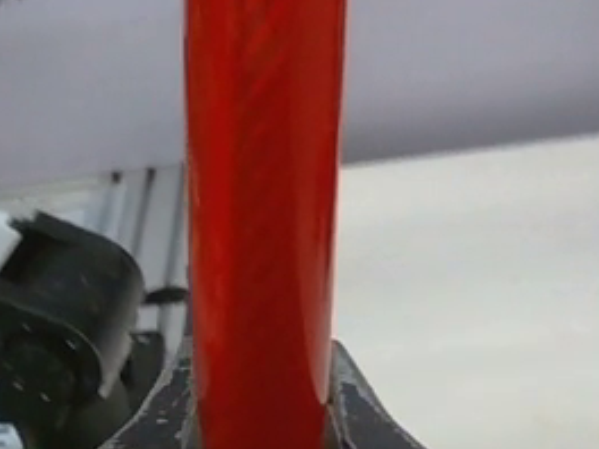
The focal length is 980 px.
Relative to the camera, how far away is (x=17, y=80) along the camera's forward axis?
77.6 cm

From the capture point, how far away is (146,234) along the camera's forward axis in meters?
0.742

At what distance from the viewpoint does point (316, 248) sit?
0.271ft

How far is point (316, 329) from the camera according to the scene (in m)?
0.087

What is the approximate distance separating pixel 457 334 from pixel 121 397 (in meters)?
0.211

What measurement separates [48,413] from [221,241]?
42.5 cm

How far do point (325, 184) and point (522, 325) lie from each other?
546 millimetres

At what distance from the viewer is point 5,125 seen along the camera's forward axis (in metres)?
0.800

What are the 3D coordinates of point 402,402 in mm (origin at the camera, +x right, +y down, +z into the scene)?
(60, 104, 569)

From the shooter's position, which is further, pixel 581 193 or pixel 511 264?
pixel 581 193

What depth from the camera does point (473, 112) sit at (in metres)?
0.790

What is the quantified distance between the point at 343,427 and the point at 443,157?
0.678 m

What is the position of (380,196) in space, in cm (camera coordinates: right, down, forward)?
(6.0, -2.1, 73.9)

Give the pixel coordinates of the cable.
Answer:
[268, 39]

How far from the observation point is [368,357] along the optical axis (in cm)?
60.3

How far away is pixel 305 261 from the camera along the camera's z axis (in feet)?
0.271
